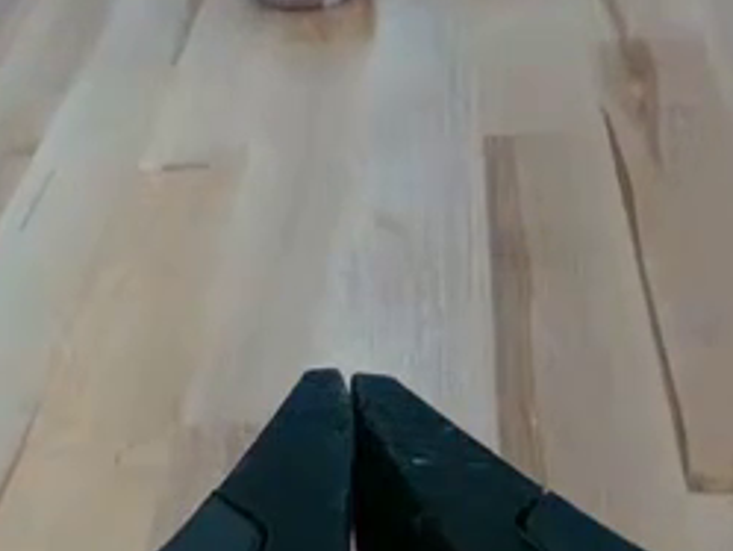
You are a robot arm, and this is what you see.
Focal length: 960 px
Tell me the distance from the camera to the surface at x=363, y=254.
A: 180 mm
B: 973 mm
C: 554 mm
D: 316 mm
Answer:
D: 316 mm
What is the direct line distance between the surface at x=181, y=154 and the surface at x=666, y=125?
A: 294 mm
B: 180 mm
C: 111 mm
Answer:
B: 180 mm
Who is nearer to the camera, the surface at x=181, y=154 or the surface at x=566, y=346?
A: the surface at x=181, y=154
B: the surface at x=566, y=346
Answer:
B: the surface at x=566, y=346
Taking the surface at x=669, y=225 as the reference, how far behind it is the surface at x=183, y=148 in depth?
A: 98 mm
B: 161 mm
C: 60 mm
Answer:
C: 60 mm
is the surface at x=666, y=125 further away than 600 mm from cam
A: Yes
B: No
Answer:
B: No
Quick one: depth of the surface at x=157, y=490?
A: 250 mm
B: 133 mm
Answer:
A: 250 mm
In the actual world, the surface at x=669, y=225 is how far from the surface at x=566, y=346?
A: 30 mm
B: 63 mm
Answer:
B: 63 mm
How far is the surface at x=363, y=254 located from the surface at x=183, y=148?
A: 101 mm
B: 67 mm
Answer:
A: 101 mm
